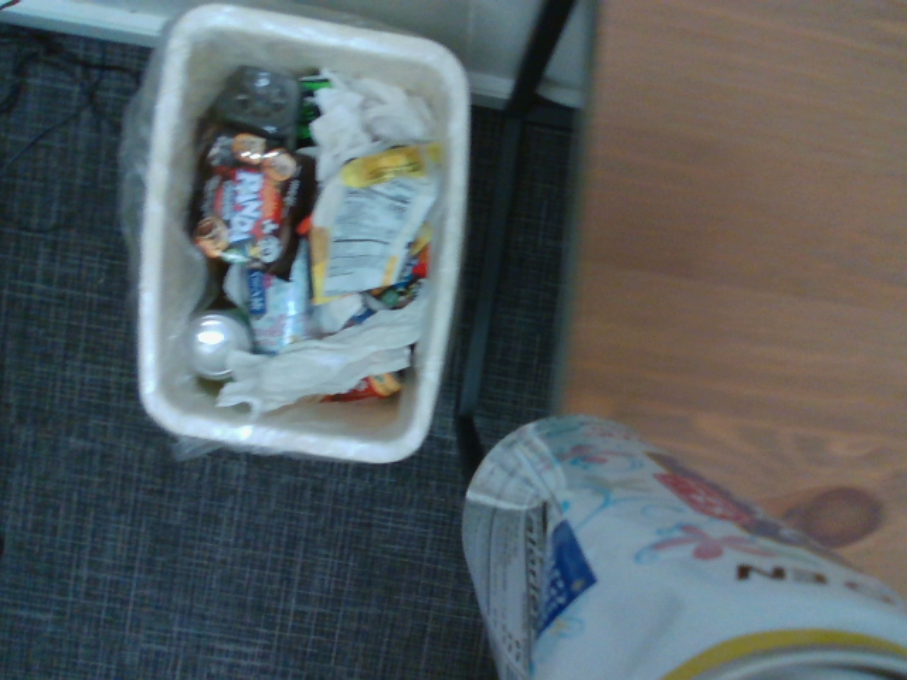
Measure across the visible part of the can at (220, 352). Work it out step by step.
True size: about 5.8 cm
Opposite edges: (220, 310), (220, 380)
Size in pixels = 380 - 310 = 70 px
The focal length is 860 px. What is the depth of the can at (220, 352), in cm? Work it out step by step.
Depth = focal length * true size / size in pixels = 860 * 5.8 / 70 = 71.3 cm
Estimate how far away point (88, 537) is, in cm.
106.9
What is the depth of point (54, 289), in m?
1.041
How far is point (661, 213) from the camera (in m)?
0.271
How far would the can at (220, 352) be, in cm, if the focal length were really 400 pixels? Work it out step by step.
Depth = focal length * true size / size in pixels = 400 * 5.8 / 70 = 33.1 cm
